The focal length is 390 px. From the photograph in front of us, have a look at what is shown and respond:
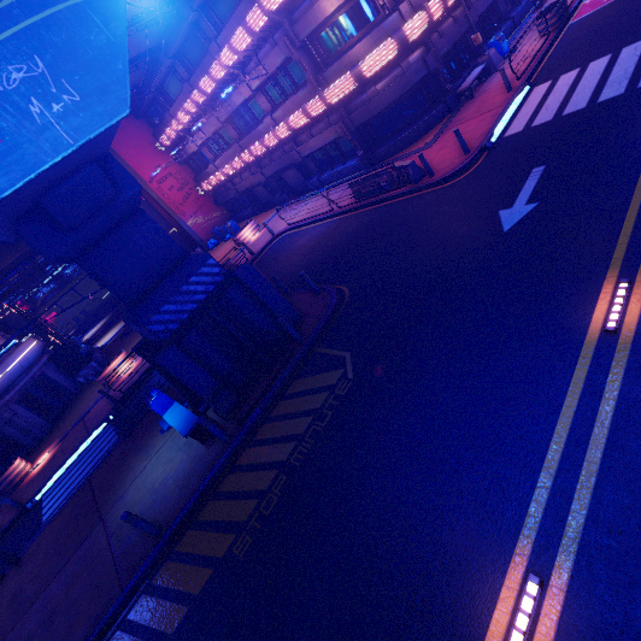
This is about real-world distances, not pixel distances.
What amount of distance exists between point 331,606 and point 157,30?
92.2 ft

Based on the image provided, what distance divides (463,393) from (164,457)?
10036 mm

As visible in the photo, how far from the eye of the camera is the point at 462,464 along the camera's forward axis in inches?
251

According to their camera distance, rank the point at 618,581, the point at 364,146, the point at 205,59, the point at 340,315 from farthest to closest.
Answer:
the point at 205,59
the point at 364,146
the point at 340,315
the point at 618,581

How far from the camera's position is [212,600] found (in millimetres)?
7924

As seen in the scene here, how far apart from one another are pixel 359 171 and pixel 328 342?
1460 centimetres

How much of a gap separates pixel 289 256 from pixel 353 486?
14.5 meters

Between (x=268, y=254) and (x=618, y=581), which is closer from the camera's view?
(x=618, y=581)

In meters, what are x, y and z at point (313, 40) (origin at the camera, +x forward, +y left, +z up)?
(18.14, 0.30, 13.75)

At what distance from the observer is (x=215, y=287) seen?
12447 millimetres

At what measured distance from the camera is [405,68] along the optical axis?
706 inches

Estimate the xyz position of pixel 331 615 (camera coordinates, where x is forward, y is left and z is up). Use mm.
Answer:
(6174, -199, -4480)

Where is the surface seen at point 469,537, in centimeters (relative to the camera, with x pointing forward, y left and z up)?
(558, -214, -309)

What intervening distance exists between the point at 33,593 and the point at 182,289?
9.90 meters

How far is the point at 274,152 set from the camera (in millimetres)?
26456

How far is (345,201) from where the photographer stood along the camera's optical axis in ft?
66.0

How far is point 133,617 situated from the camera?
908cm

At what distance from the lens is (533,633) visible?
4.49 m

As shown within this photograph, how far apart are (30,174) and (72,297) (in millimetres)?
79685

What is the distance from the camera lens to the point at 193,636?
764 cm

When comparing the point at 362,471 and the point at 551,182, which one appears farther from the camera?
the point at 551,182

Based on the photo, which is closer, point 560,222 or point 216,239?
point 560,222

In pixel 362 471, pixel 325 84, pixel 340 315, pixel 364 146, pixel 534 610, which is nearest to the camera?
pixel 534 610
